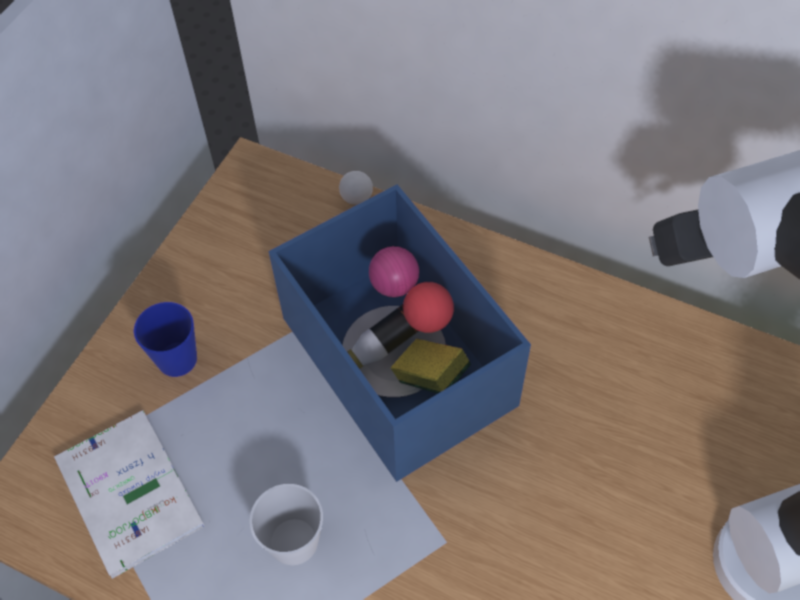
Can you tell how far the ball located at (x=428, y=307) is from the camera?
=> I'd say 1.29 metres.
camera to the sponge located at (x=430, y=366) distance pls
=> Roughly 1.32 metres from the viewpoint.
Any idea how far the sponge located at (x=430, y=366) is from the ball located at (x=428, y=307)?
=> It comes to 0.08 metres.
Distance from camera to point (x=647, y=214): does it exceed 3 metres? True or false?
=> false
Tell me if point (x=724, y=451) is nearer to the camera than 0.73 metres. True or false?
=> false
